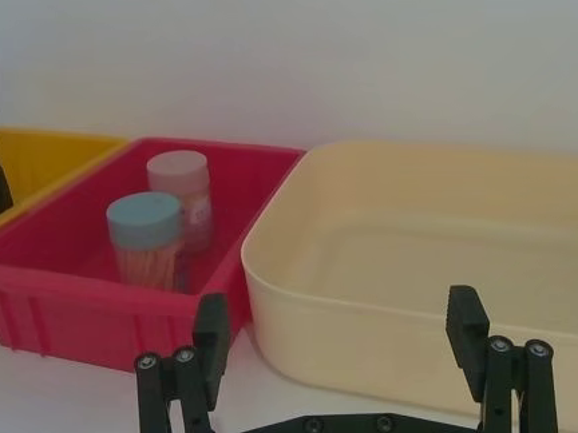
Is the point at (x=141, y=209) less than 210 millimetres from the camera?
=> No.
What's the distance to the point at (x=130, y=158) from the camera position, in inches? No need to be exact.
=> 19
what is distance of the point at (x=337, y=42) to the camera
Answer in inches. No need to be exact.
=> 17
